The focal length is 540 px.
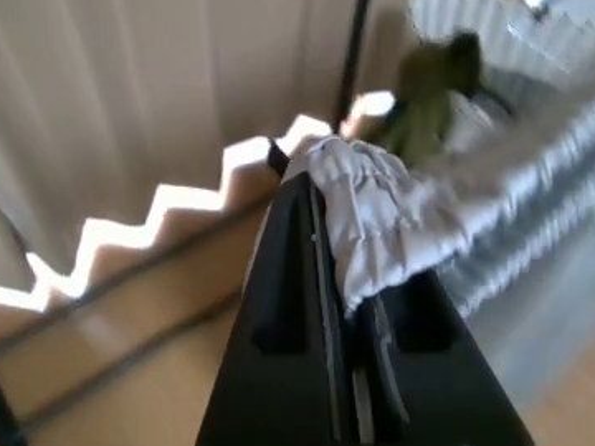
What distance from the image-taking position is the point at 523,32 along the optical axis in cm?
97.0

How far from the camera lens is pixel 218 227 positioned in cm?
112.7

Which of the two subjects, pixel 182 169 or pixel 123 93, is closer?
pixel 123 93

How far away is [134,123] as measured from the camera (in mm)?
882

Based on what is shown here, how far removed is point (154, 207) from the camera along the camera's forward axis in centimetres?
109.4

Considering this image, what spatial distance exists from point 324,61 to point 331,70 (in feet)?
0.135

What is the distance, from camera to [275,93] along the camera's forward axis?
1066 mm

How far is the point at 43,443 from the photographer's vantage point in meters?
0.874

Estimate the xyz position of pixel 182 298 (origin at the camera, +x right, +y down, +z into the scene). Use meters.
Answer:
(-0.223, 0.143, 1.036)

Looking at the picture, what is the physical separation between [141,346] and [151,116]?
0.413m

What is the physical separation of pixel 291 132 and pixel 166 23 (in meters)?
0.487

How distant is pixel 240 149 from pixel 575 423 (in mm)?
820

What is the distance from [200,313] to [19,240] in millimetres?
343

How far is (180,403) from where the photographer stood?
932mm

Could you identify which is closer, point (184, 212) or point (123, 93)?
point (123, 93)

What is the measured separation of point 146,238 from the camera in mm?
1094

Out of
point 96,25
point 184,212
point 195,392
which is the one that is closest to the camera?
point 96,25

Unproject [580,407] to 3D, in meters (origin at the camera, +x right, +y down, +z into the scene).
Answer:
(0.509, 0.332, 0.982)

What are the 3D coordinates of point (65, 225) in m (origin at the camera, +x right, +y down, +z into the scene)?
(-0.415, 0.003, 0.948)

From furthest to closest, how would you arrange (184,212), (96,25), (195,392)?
(184,212)
(195,392)
(96,25)

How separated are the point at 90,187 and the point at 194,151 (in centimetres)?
20.7

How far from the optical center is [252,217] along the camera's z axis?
1156 millimetres
